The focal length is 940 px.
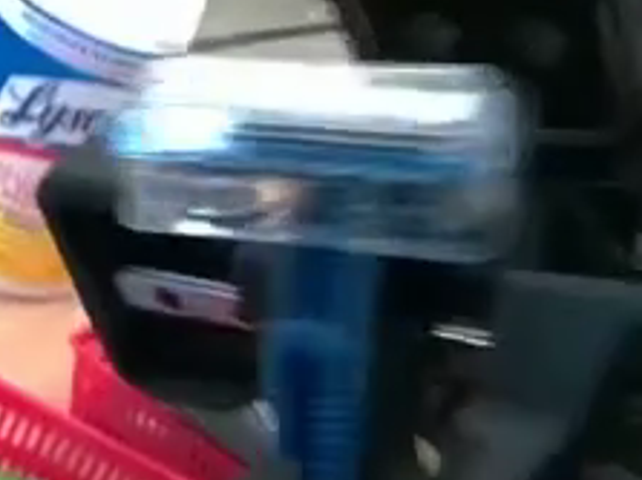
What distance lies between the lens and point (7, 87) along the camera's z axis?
52.2 centimetres

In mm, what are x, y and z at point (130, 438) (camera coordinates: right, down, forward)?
(-101, 106, 493)

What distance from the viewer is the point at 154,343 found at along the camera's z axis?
0.209m

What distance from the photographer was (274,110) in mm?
109

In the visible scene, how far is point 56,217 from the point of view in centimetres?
18.8

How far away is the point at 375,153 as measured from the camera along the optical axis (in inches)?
4.18

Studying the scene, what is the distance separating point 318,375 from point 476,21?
2.48 inches

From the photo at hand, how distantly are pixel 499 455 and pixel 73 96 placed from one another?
434 millimetres

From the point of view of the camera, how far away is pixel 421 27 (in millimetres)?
149

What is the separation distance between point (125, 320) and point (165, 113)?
100 mm

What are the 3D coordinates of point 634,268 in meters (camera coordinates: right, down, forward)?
(0.055, 0.005, 0.162)

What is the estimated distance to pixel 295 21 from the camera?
4.008m

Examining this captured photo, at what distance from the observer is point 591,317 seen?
0.133 metres

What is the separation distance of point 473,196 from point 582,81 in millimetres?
50

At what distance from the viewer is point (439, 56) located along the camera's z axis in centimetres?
15.2

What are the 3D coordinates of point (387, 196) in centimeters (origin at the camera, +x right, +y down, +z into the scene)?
(0.8, -0.5, 10.8)
